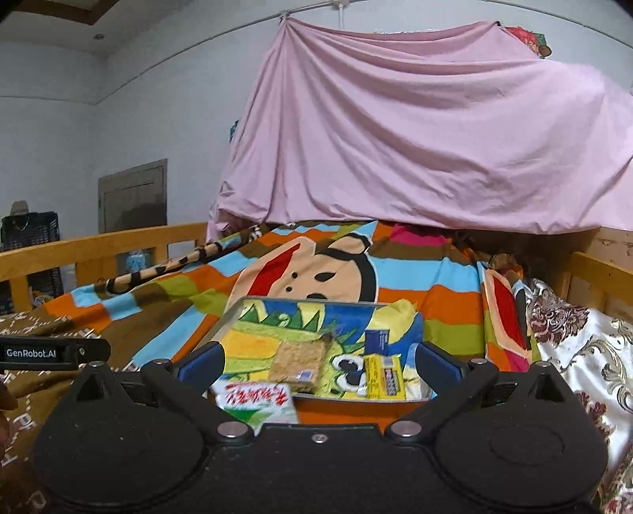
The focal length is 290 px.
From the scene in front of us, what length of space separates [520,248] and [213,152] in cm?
135.8

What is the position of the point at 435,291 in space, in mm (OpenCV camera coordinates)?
(228, 36, 555)

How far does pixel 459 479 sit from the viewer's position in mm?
39

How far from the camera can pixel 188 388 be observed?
7.2 centimetres

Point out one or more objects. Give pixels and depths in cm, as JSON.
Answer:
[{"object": "yellow pack", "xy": [384, 376], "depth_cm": 38.0}, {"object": "tray", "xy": [234, 312], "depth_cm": 56.6}, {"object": "striped cartoon blanket", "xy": [415, 277], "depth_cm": 60.8}, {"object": "grain bar", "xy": [301, 362], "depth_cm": 41.4}, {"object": "blue pack", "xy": [378, 342], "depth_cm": 47.8}, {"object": "pink sheet", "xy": [415, 138], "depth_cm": 70.7}]

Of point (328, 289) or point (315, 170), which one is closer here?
point (328, 289)

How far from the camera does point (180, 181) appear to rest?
1418mm

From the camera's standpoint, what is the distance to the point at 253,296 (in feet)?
1.952

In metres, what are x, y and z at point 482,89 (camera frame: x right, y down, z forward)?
(0.422, -0.477, 0.574)

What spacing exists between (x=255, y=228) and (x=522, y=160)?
809mm

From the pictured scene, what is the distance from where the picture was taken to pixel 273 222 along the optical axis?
38.56 inches

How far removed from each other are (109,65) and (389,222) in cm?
269.4

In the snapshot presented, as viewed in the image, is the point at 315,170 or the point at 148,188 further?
the point at 148,188

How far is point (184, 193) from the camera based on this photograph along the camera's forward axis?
55.84 inches

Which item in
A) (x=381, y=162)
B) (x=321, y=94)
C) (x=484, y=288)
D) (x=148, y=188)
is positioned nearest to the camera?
(x=484, y=288)

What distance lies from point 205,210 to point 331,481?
4.915 ft

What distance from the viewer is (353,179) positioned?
85.2cm

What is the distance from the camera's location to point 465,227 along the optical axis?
2.141 feet
